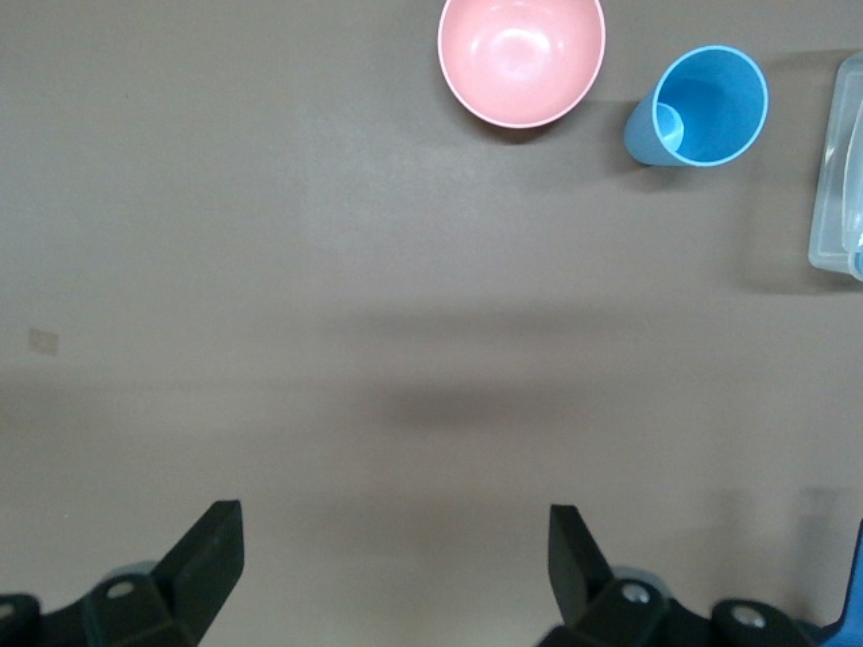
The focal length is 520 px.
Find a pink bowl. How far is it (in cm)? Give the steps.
Position in the image: (522, 57)
Endpoints: (440, 64), (600, 64)
Size in pixels = 600 - 440 = 160 px
Real size: about 13.2 cm
Distance from the camera = focal length * real size / size in pixels = 520 * 13.2 / 160 = 42.9 cm
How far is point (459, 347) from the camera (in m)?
0.521
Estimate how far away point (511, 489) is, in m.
0.545
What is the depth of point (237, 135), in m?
0.491
